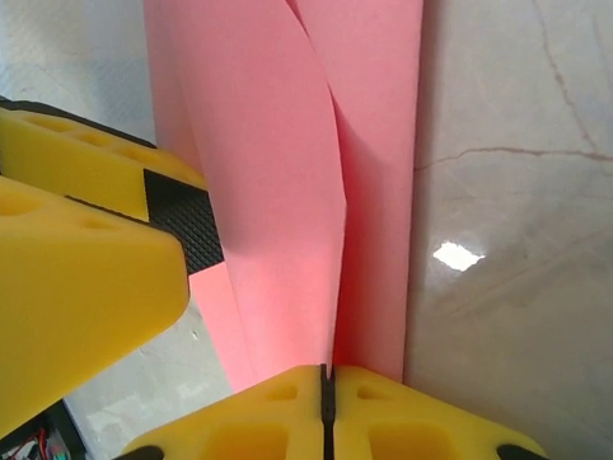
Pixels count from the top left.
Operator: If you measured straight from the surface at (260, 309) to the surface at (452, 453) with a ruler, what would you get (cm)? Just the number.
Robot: 5.5
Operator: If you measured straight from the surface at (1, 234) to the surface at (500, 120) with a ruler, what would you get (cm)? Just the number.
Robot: 6.7
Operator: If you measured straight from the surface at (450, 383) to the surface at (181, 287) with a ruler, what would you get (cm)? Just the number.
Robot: 4.8
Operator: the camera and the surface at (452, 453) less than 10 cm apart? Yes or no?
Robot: yes
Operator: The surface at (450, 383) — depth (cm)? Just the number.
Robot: 7.9
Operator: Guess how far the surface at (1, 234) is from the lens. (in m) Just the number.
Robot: 0.068
